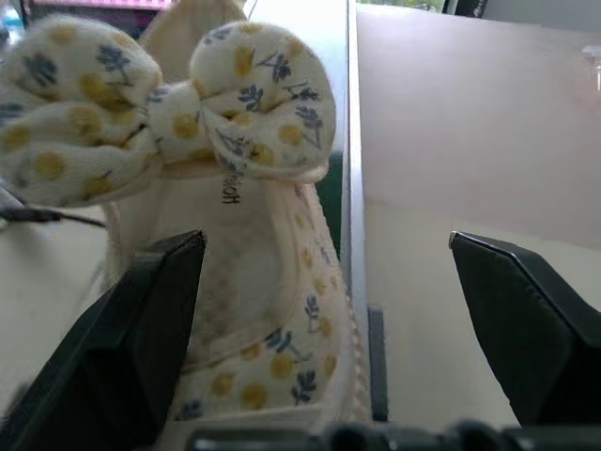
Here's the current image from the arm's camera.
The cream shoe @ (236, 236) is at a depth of 116 mm.
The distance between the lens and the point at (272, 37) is 86 mm.
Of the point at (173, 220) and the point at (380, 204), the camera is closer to the point at (173, 220).
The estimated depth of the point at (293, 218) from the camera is 113 mm.
